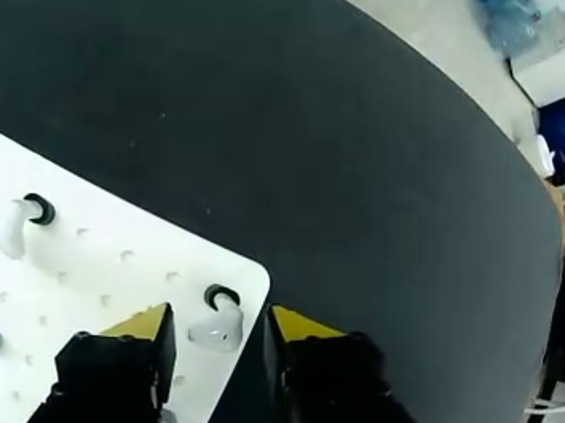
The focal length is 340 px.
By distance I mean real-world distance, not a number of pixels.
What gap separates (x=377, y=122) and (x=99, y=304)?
0.576ft

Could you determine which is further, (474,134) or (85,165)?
(474,134)

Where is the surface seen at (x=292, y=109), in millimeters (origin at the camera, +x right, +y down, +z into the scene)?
(6, -53, 169)

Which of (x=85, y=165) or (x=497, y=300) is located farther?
(x=497, y=300)

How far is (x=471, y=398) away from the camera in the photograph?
214 millimetres

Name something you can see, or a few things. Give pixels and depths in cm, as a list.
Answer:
- white earbud [217, 334]: 10.2 cm

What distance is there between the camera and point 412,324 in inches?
7.38

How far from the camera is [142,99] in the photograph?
5.40 inches

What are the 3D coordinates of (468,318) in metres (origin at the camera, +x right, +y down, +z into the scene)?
(0.139, 0.080, 0.213)

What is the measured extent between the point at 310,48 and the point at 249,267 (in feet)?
0.421

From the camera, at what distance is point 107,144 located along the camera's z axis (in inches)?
5.07

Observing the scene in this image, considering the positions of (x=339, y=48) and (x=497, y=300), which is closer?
(x=339, y=48)

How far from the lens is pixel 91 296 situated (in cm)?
11.3

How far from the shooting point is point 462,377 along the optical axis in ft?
0.681

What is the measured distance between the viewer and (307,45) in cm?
18.0

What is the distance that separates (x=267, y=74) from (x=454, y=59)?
6.086 ft

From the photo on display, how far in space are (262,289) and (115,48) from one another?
0.436 ft

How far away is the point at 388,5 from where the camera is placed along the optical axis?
140.1 cm
